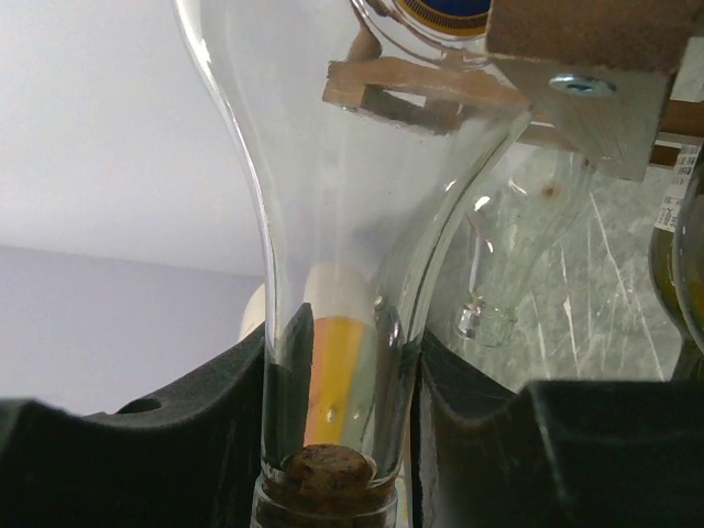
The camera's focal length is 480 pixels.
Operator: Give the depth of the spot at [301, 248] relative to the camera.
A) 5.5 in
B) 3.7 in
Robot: B
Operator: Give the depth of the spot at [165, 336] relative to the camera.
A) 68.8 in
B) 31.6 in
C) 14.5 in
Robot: B
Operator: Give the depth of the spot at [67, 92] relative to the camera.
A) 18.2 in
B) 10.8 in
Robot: A
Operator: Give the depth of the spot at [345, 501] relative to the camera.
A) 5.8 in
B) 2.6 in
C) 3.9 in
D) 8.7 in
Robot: C
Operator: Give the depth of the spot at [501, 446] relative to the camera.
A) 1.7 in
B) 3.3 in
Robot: A
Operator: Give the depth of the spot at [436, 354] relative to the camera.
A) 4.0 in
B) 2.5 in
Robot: A
